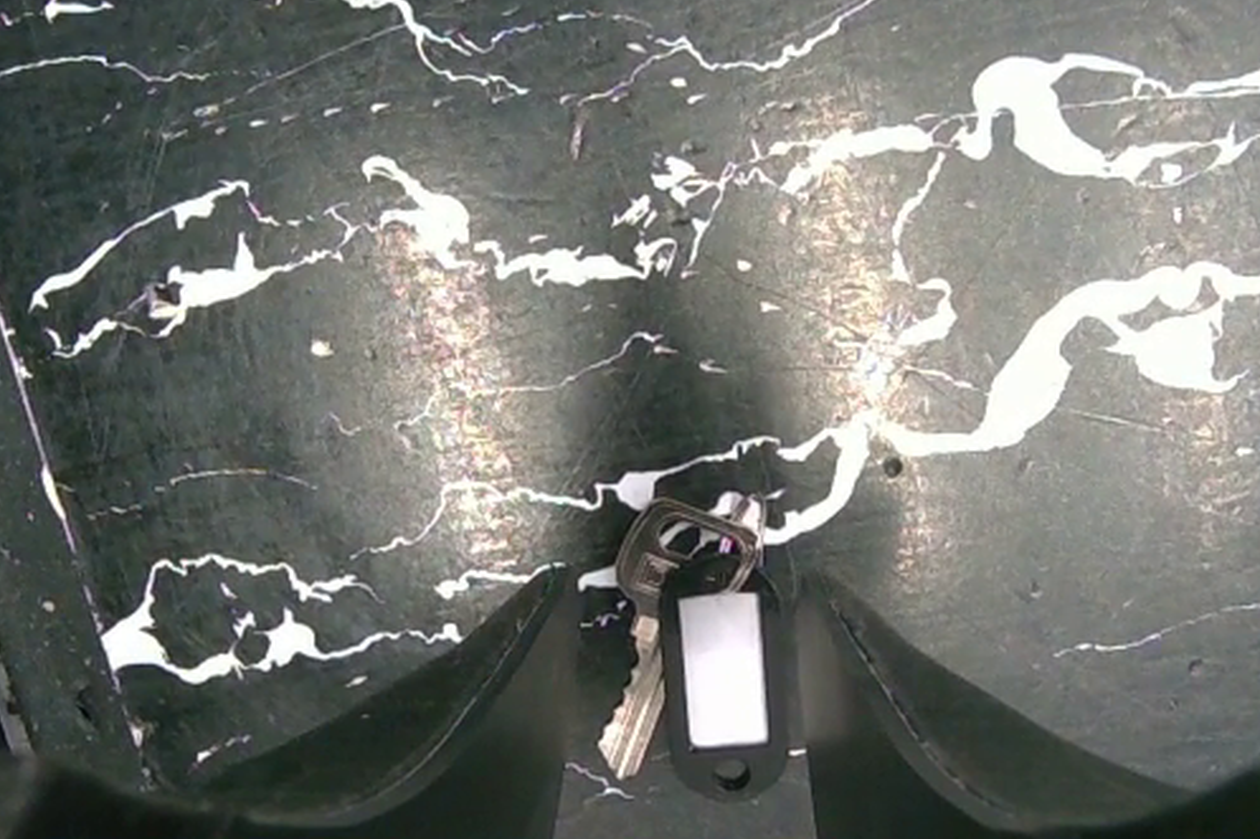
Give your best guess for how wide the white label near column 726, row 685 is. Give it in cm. 1.4 cm
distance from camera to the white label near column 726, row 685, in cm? 18.0 cm
